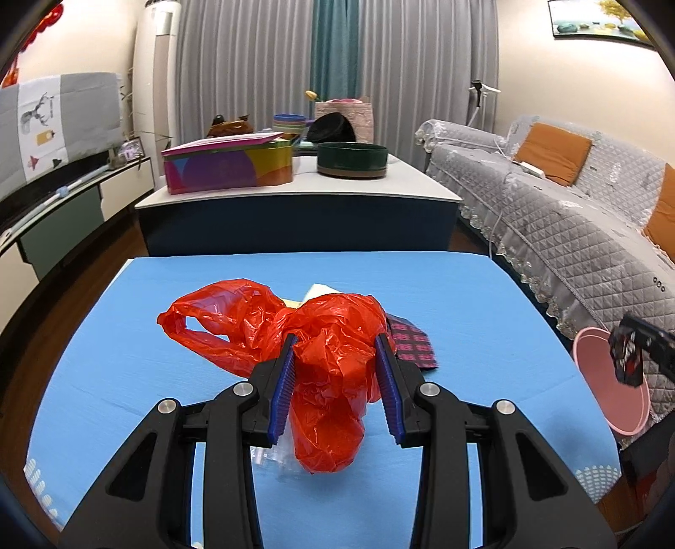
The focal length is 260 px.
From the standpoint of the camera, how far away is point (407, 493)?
5.54 inches

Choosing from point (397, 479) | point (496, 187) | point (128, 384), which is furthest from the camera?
point (496, 187)

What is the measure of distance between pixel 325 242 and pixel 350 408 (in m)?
0.347

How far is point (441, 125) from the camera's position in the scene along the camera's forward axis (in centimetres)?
148.3

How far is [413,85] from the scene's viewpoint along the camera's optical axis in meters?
1.713

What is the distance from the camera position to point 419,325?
0.974 feet

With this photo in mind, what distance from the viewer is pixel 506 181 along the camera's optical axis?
861 mm

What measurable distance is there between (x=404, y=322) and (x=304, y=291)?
13.8 centimetres

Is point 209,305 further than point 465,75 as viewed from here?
No

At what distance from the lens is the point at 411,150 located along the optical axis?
2.050m

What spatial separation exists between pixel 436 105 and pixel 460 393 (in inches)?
94.81

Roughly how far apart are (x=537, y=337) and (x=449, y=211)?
256 millimetres

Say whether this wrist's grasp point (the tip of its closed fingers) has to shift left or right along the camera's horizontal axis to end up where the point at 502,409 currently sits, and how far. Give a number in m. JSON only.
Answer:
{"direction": "right", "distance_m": 0.049}

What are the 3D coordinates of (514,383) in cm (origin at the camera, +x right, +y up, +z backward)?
(19.3, -11.9, -21.9)

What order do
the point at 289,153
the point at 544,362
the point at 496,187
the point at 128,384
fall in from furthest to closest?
the point at 496,187
the point at 289,153
the point at 544,362
the point at 128,384

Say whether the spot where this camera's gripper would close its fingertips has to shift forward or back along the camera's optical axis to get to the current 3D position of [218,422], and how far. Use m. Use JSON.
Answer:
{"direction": "back", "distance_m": 0.073}

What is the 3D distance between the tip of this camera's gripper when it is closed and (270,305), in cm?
4.1

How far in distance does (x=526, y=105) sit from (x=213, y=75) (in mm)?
2589

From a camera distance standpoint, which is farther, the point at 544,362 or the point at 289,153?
the point at 289,153

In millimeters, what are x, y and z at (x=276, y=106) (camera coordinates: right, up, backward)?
(-501, 1381, -1767)

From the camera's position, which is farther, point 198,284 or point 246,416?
point 198,284

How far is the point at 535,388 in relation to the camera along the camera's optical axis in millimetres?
209

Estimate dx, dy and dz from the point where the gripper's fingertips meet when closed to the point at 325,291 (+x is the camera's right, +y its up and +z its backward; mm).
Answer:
(-13, 18, -141)

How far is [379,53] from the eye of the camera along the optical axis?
154.8 centimetres

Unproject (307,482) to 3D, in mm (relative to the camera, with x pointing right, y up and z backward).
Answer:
(-23, -157, -150)

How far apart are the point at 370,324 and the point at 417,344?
15.5cm

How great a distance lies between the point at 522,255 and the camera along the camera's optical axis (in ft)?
2.647
